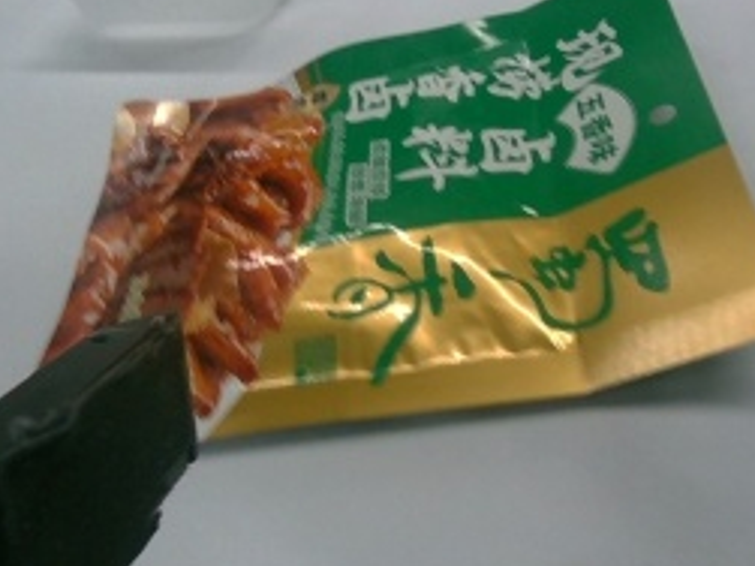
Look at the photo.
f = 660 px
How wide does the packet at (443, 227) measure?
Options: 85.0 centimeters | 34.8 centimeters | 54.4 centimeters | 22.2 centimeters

22.2 centimeters

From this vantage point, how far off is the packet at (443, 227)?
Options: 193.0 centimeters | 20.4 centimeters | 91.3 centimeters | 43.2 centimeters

20.4 centimeters

